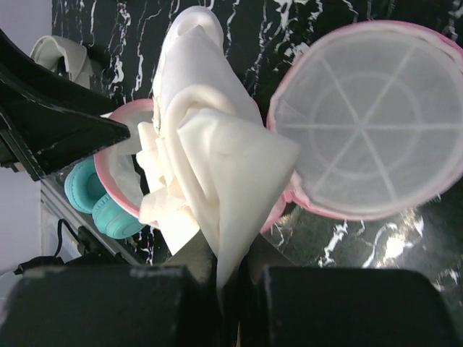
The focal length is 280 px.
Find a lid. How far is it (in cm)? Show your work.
Location: (369, 130)
Edges: (364, 22), (364, 220)
Size in the image = 220 - 22 = 198 px
True size ≈ 15.9 cm
Distance = focal length * true size / size in the image = 280 * 15.9 / 198 = 22.5 cm
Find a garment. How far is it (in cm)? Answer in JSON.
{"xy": [210, 144], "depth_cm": 9.3}
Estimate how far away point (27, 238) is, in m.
0.760
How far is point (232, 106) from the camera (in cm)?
10.4
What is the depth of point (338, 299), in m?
0.031
